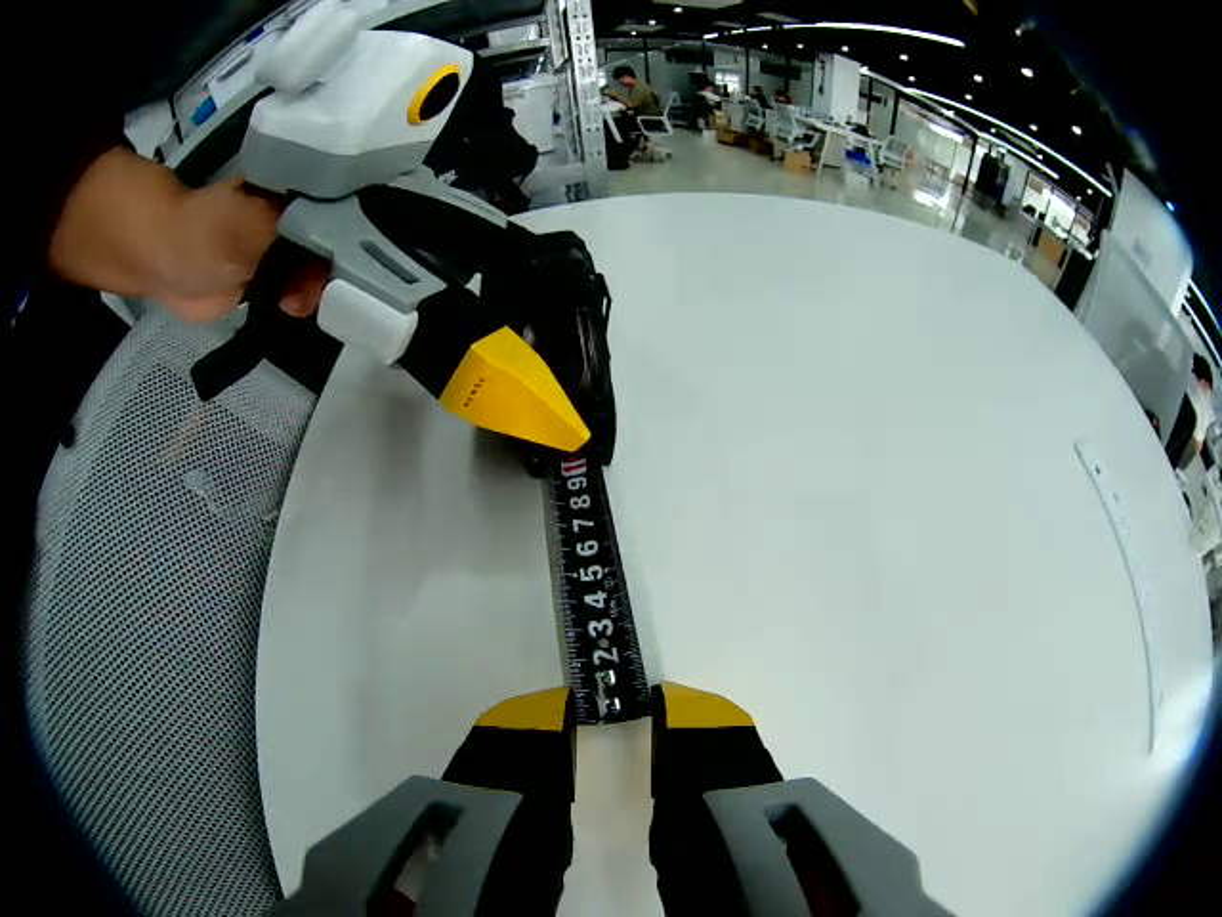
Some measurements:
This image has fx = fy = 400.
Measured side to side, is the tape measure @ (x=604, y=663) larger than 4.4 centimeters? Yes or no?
no
